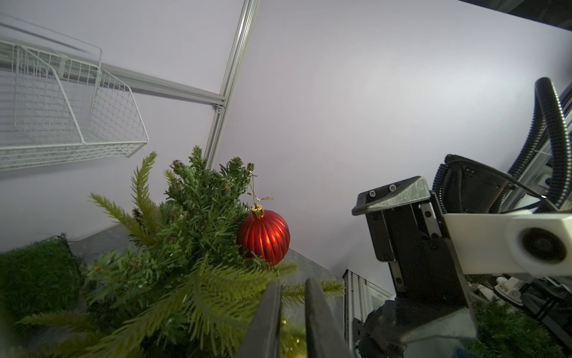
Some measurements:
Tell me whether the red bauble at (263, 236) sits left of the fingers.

Yes

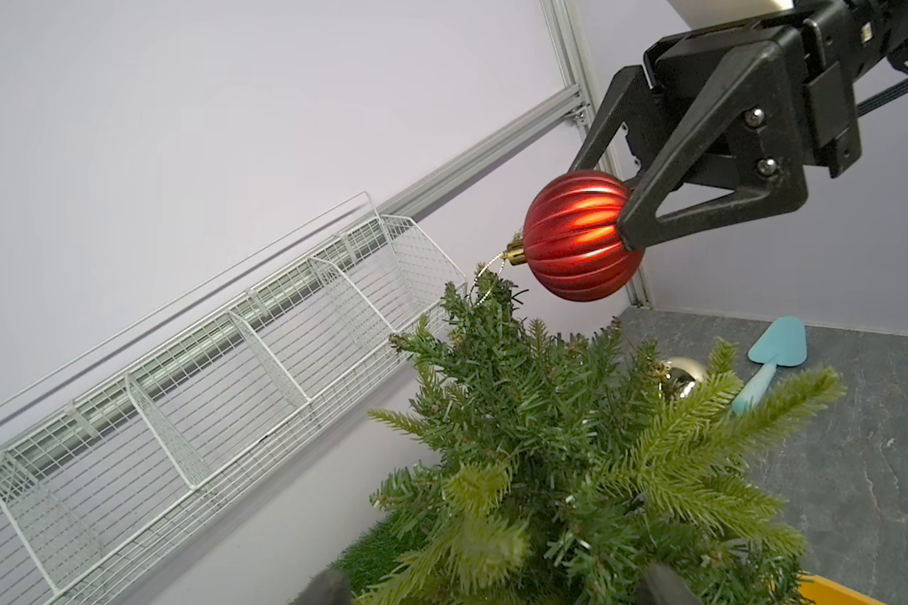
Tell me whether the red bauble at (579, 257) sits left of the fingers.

No

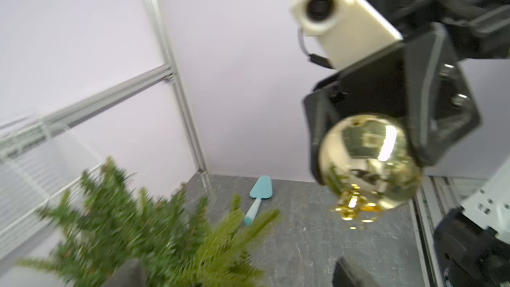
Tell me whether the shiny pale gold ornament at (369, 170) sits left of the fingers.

No

